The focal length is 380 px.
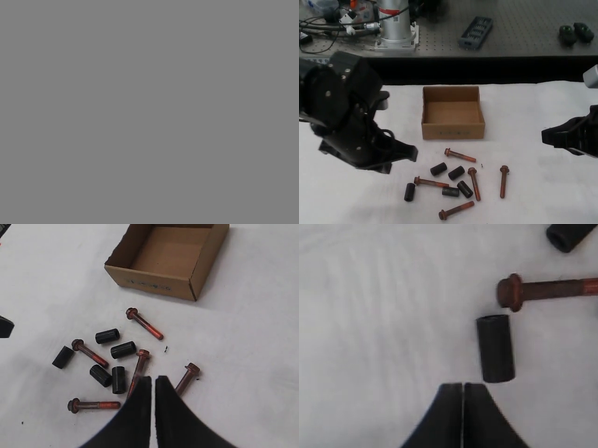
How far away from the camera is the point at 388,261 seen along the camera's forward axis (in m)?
0.192

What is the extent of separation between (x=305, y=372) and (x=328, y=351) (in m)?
0.015

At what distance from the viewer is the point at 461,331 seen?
0.663 ft

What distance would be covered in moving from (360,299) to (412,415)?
0.066 meters

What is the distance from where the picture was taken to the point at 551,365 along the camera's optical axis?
0.698 ft

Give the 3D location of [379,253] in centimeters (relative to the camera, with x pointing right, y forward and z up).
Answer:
(-3.4, 19.0, 4.1)

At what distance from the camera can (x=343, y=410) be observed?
0.650ft

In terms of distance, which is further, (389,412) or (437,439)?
(389,412)

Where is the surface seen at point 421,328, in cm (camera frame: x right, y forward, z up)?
(-1.4, 19.9, 0.4)

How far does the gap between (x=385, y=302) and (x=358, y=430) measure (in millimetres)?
66

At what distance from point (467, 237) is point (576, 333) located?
0.081m

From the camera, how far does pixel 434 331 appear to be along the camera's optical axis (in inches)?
7.87

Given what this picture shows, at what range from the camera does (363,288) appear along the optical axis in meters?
0.192

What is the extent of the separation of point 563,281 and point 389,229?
91 millimetres

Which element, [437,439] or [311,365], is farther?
[311,365]

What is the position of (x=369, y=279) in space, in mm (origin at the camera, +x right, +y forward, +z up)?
(-39, 191, 28)

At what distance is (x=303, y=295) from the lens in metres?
0.188

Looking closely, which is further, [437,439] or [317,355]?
[317,355]

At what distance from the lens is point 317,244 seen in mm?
186

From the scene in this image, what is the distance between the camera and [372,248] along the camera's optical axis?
0.622 feet

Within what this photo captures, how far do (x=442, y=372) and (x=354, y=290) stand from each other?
61mm
